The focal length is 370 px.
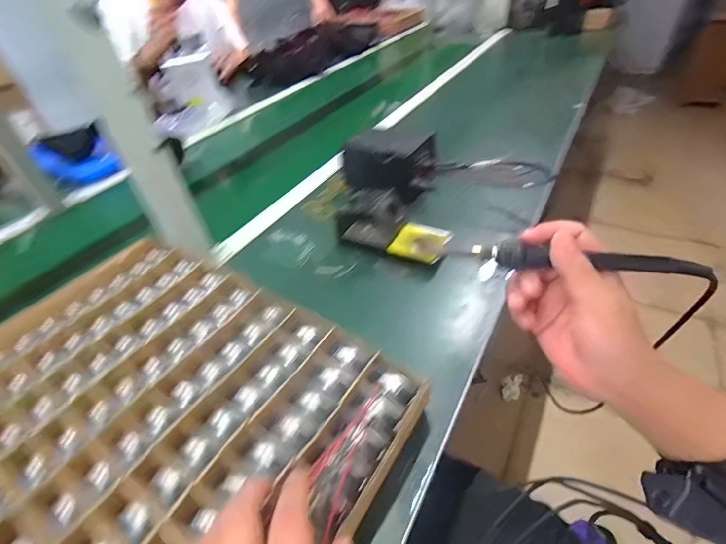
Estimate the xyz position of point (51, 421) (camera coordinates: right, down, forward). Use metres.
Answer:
(-0.288, 0.138, 0.344)

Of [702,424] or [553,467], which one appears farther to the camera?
[553,467]

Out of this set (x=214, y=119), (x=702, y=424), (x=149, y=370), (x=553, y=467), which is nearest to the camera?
(x=702, y=424)

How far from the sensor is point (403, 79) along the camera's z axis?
1960 mm

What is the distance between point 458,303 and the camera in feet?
1.75

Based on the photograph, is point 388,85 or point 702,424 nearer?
point 702,424

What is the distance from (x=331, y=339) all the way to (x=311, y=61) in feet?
4.13

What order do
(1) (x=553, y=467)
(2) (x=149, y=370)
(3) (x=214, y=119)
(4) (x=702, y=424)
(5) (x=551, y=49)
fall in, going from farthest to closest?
(5) (x=551, y=49), (3) (x=214, y=119), (1) (x=553, y=467), (2) (x=149, y=370), (4) (x=702, y=424)

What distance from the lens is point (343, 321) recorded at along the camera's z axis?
1.897 feet

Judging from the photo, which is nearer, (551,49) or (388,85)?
(551,49)

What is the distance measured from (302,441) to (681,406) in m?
0.29

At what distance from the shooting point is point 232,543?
206 millimetres

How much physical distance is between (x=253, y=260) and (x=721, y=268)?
2.20 metres

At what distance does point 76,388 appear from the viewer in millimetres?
369

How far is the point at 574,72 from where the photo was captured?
1.28 metres

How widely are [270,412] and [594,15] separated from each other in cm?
266.8

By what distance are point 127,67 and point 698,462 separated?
1448mm

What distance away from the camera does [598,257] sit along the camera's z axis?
0.915 ft

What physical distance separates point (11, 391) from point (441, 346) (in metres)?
0.50

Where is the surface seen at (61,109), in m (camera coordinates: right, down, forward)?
(-1.460, -0.788, 1.803)

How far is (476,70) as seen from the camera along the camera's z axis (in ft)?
4.74

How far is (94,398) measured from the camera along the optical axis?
359 millimetres

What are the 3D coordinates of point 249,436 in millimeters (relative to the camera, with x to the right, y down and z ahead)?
(-98, 142, 319)
